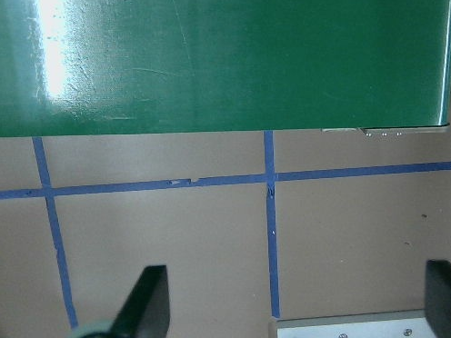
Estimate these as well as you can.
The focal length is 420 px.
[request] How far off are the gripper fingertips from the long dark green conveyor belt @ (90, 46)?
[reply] About 28.2 centimeters.
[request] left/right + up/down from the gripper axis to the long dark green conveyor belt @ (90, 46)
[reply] 15.9 centimeters to the left, then 9.7 centimeters up.
